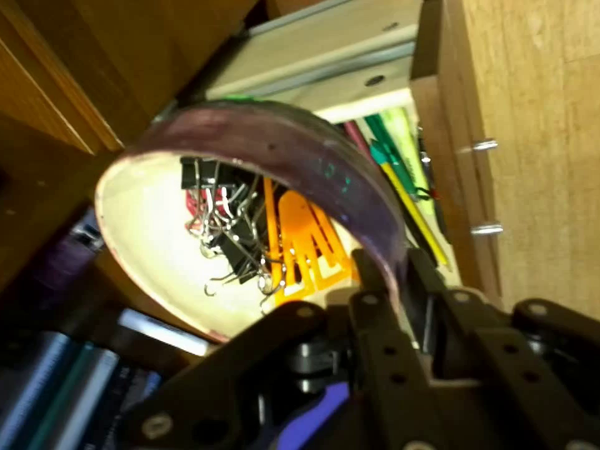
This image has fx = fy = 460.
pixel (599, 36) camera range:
116 cm
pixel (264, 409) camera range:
10 cm
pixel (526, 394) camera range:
8 cm
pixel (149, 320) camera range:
47 cm
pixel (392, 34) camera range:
37 cm
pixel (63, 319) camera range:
53 cm
